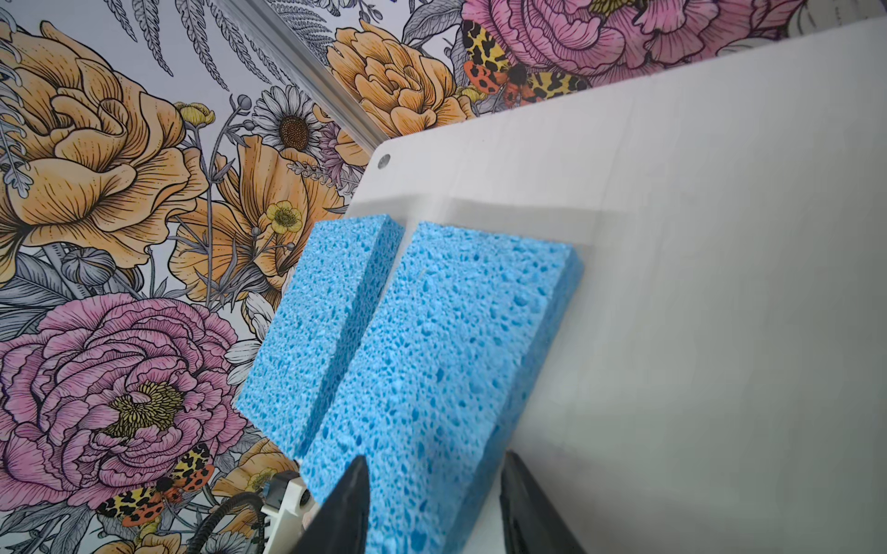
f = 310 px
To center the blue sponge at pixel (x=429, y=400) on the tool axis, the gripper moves 0.3 cm to the left and 0.6 cm up.
